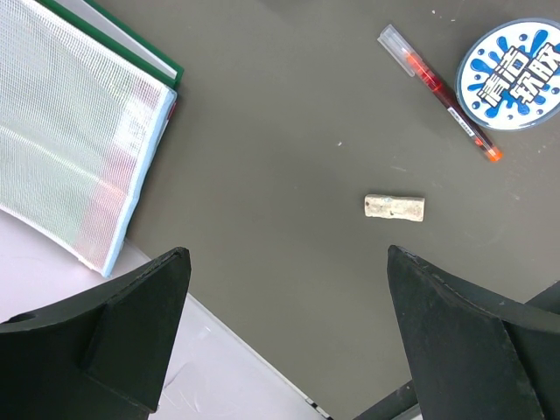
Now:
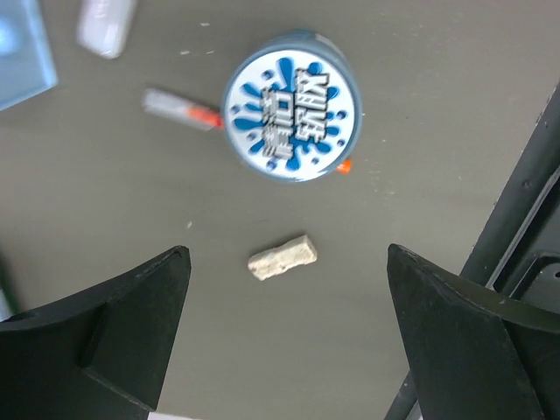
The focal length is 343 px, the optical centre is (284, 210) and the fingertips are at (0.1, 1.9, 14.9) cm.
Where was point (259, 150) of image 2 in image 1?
[476, 89]
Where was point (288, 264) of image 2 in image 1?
[397, 213]
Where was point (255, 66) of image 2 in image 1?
[520, 27]
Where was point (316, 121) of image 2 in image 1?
[533, 86]
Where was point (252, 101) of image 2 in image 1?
[498, 51]
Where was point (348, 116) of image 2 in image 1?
[559, 94]
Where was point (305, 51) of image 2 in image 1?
out of view
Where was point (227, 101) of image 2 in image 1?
[480, 44]
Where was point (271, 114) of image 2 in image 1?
[504, 67]
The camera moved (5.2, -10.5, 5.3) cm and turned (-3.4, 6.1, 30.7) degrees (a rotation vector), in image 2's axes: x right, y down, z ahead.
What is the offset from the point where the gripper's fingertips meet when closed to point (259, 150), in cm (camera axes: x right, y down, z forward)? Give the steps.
Match in image 1: (476, 89)
Lens distortion: small
Without the rotation = (476, 89) rotated by (3.4, -6.1, -30.7) degrees = (346, 0)
Parallax in y = 0 - 150 = -150 px
Pixels from centre = 0 - 210 = -210 px
Depth = (focal length * move down - pixels from centre * move ahead) / parallax = (343 * (-10.5) - (-210) * 5.3) / (-150) = (-3601.5 - (-1113)) / (-150) = -2488.5 / (-150) = 16.6 cm
Right of the camera = (x - centre x) * depth / focal length = (259 - 284) * 16.6 / 343 = -1.2 cm
Down from the camera = (y - centre y) * depth / focal length = (150 - 210) * 16.6 / 343 = -2.9 cm
From the fingertips = (right, down, depth) - fingertips = (-1.2, -2.9, 16.6) - (0.1, 1.9, 14.9) = (-1.3, -4.8, 1.7) cm
Is that point where the fingertips would close? no
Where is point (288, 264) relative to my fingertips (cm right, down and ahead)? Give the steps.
Match in image 1: (397, 213)
Lens distortion: small
Without the rotation = (397, 213) rotated by (3.4, -6.1, -30.7) degrees = (341, 146)
Parallax in y = 146 - 264 = -118 px
Pixels from centre = 146 - 210 = -64 px
Depth = (focal length * move down - pixels from centre * move ahead) / parallax = (343 * (-10.5) - (-64) * 5.3) / (-118) = (-3601.5 - (-339.2)) / (-118) = -3262.3 / (-118) = 27.6 cm
Right of the camera = (x - centre x) * depth / focal length = (288 - 284) * 27.6 / 343 = 0.3 cm
Down from the camera = (y - centre y) * depth / focal length = (264 - 210) * 27.6 / 343 = 4.3 cm
From the fingertips = (right, down, depth) - fingertips = (0.3, 4.3, 27.6) - (0.1, 1.9, 14.9) = (0.2, 2.4, 12.7) cm
Is that point where the fingertips would close? no
